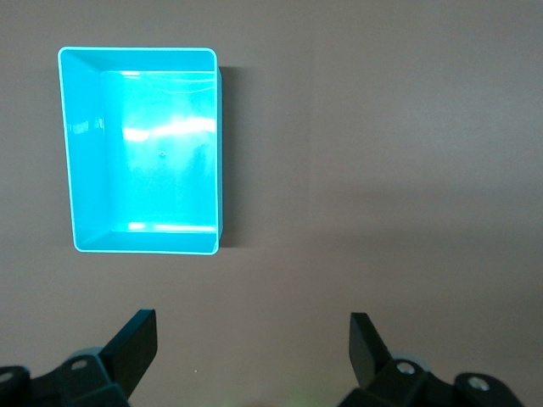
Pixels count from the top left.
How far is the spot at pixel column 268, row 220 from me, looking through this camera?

24.6 in

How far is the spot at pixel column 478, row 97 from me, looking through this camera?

23.2 in

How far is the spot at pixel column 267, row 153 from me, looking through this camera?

23.9 in

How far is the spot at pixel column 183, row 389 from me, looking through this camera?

26.9 in

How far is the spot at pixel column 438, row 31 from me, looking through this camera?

22.5 in

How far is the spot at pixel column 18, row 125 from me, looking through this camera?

23.5 in

